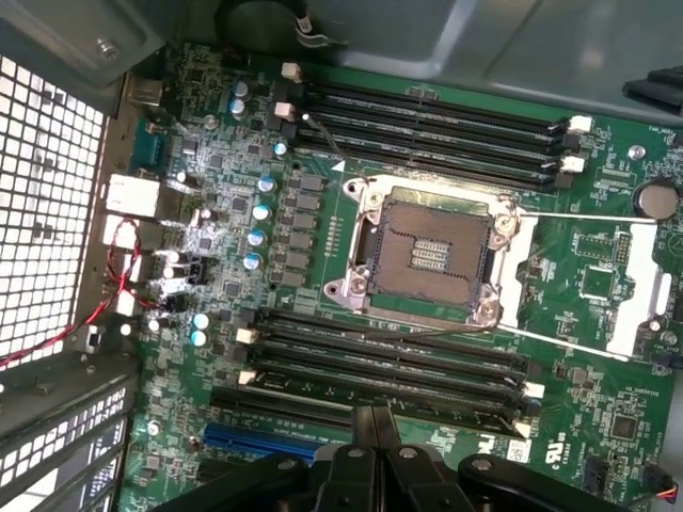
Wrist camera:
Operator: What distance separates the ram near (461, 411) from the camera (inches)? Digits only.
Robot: 8.8
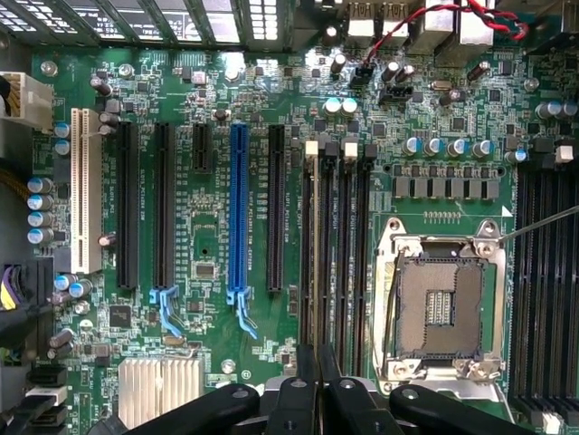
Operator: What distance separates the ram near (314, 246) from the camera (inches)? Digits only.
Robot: 7.7
